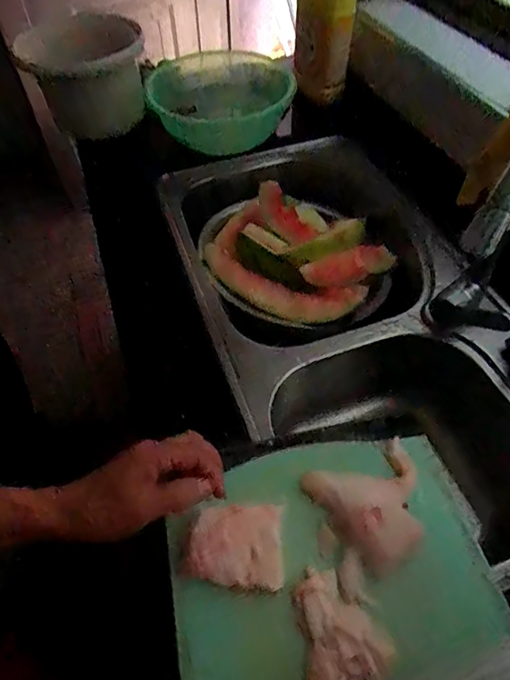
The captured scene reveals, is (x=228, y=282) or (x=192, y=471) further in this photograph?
(x=228, y=282)

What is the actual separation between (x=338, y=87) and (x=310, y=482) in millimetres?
807

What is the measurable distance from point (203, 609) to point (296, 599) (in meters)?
0.085

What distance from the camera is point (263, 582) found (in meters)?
0.411

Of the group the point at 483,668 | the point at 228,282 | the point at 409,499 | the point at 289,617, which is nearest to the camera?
the point at 483,668

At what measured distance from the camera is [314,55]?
0.882 meters

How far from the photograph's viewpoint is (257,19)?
1885 millimetres

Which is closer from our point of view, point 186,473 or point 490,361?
point 186,473

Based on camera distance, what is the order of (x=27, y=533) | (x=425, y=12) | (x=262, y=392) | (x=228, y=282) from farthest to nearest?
(x=425, y=12), (x=228, y=282), (x=262, y=392), (x=27, y=533)

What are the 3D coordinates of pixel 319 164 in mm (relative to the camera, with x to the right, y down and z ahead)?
(138, -375, 947)

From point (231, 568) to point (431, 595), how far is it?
0.640 ft

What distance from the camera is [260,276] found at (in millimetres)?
780

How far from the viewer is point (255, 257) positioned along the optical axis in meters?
0.768

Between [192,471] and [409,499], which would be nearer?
[192,471]

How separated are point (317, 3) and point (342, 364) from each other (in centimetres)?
71.5

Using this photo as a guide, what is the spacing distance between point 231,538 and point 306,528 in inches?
2.95

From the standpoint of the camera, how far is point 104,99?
918mm

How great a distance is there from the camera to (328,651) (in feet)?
1.258

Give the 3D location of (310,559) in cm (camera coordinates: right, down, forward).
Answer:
(5.3, 21.1, 42.6)

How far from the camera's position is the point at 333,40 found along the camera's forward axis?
85.6cm

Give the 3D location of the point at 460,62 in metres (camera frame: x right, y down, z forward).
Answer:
(0.480, -0.648, 1.034)

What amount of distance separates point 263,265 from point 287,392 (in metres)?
0.253

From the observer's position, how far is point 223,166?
0.899 m
